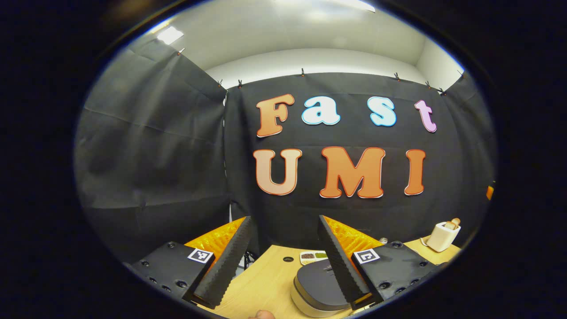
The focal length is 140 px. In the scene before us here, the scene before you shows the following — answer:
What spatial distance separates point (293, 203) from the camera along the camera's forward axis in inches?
30.11

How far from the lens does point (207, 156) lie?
2.522 feet

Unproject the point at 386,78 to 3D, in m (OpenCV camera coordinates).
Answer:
(0.743, -0.682, 0.634)

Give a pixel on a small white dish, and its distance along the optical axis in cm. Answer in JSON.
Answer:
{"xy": [313, 256], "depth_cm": 56.6}

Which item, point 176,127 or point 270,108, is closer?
point 176,127

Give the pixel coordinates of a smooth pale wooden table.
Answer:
[266, 279]

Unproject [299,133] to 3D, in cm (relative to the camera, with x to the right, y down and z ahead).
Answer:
(9.4, -18.2, 78.2)

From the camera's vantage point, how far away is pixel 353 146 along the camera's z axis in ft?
2.220

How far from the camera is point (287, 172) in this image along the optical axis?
0.786 m

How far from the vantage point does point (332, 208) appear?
685 mm

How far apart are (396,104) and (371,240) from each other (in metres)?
0.959

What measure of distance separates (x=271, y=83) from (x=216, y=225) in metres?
1.164

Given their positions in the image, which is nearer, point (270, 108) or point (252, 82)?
point (270, 108)

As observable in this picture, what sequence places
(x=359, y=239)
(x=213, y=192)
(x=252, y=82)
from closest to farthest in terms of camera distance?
(x=359, y=239) → (x=213, y=192) → (x=252, y=82)

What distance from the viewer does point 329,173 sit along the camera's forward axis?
0.701 metres

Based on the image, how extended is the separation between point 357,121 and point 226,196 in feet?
3.217

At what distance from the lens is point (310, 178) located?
0.737 m

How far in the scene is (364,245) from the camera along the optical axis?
0.075 metres

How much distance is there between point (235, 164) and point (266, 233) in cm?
57.9
